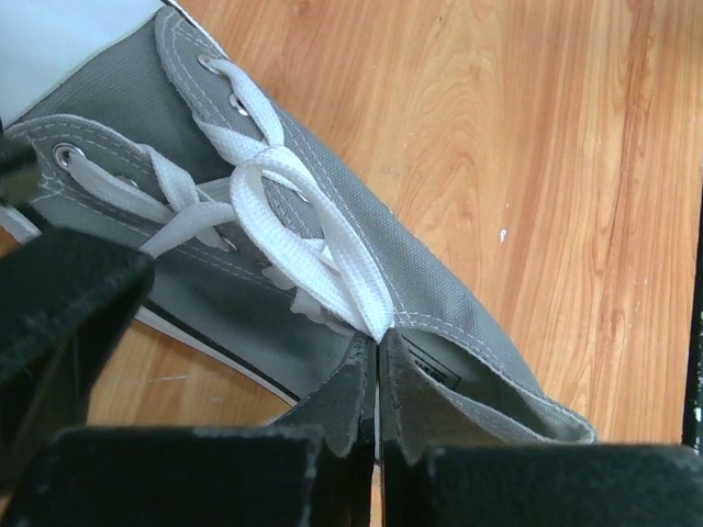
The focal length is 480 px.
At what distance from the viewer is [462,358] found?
0.510ft

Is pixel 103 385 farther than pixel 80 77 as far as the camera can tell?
Yes

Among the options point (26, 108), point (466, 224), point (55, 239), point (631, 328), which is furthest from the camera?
point (631, 328)

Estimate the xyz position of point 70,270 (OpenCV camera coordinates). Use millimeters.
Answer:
(-53, 1, 93)

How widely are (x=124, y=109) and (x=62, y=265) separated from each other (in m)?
0.07

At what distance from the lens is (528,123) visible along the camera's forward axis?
248 millimetres

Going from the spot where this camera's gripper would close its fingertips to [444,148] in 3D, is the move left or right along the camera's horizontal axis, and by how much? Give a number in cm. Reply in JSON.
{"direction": "right", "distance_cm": 3.6}

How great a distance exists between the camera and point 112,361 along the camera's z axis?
17.4 cm

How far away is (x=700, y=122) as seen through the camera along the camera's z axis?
0.956 ft

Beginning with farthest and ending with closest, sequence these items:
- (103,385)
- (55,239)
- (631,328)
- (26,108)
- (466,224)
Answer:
(631,328), (466,224), (103,385), (26,108), (55,239)

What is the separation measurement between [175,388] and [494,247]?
15.4 centimetres

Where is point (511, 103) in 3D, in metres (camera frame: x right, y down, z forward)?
(0.085, -0.085, 0.246)

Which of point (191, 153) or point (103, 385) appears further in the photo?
point (103, 385)

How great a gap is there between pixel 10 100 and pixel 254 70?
0.307 ft

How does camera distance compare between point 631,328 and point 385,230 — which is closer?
point 385,230

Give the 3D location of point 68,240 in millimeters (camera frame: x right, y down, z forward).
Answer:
(-56, -4, 98)

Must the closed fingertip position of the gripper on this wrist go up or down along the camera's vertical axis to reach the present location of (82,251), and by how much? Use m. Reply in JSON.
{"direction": "up", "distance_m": 0.021}

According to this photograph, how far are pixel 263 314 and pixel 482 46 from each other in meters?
0.18

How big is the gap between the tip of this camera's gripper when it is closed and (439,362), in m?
0.03

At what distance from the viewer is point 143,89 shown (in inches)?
5.70

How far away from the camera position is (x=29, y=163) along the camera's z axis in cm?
9.1

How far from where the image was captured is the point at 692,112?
0.29 metres

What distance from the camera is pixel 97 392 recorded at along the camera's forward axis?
0.564ft

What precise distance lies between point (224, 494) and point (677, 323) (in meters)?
0.30

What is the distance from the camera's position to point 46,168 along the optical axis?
143mm

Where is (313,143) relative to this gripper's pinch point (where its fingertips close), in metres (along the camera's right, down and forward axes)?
(-0.021, -0.057, 0.003)

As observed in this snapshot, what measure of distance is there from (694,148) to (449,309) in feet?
0.80
